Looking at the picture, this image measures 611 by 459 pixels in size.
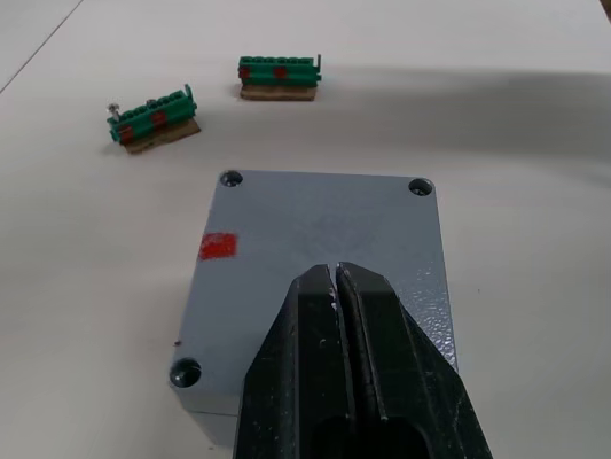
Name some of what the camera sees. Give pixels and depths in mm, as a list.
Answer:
- lid [318, 255]: 132 mm

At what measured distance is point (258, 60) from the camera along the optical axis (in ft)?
0.887

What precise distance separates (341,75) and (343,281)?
0.232 metres

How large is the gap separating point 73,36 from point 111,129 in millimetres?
137

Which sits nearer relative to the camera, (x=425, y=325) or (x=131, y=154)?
(x=425, y=325)

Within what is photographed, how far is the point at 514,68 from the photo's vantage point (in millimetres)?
299

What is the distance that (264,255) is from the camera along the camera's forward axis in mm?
132

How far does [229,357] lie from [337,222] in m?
0.052

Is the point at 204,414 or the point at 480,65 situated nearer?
the point at 204,414

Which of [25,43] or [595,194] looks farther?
[25,43]

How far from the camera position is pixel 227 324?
120mm

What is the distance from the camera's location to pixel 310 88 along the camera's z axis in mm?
274

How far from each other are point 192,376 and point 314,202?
0.210 ft

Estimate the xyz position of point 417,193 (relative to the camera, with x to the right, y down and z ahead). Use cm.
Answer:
(3.7, -1.2, 14.9)

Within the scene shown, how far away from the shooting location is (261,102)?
0.274 m

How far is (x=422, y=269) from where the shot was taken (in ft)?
0.423

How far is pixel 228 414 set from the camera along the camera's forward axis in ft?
0.388

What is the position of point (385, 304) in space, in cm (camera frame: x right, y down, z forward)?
(1.3, 1.2, 7.3)
